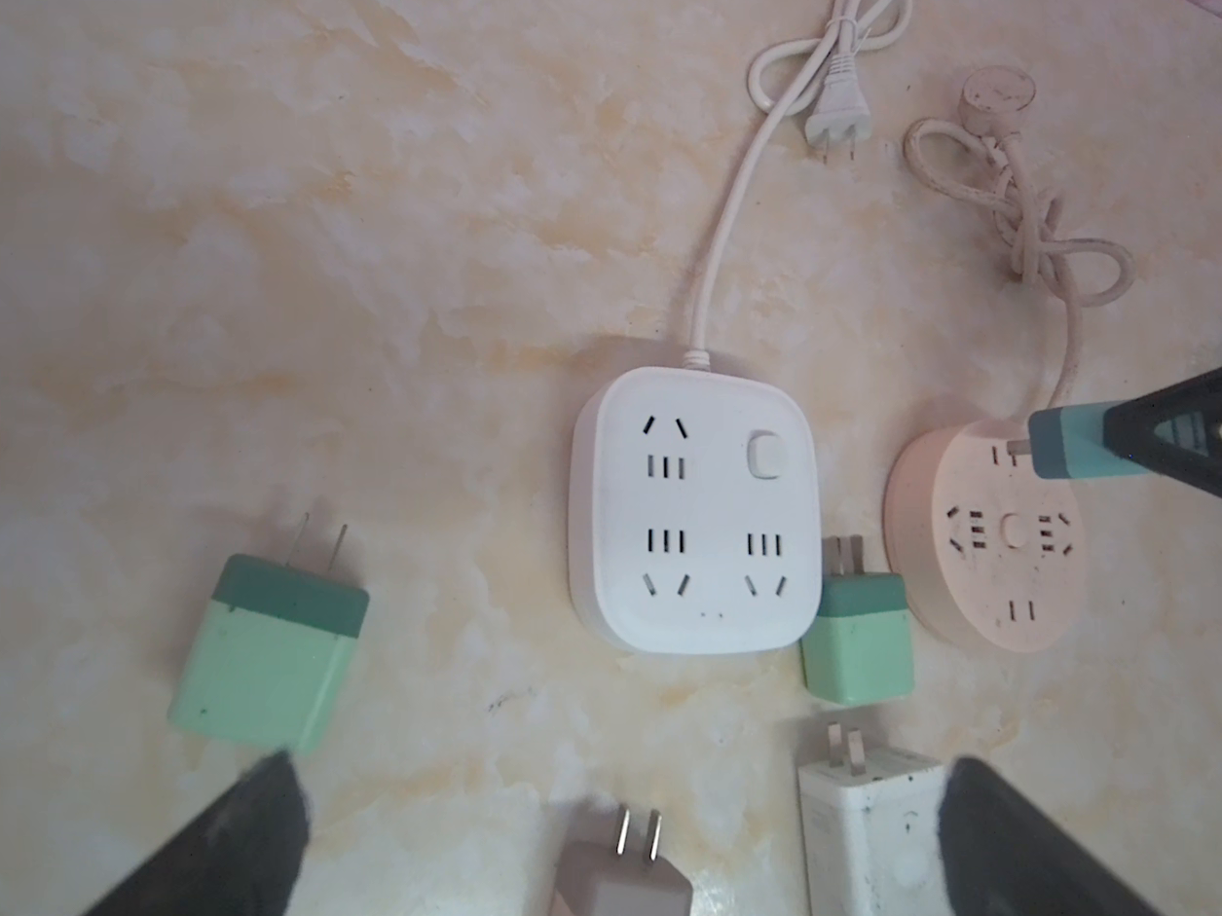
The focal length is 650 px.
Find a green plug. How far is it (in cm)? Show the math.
Location: (857, 644)
Edge pixels: (848, 539), (859, 704)
Span in the image = sqrt((859 - 848)**2 + (704 - 539)**2) = 165 px
True span ~ 6.8 cm
Distance from the camera = focal length * true span / span in the image = 650 * 6.8 / 165 = 26.8 cm
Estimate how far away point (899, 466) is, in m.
0.319
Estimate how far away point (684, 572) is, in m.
0.234
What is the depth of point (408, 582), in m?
0.227
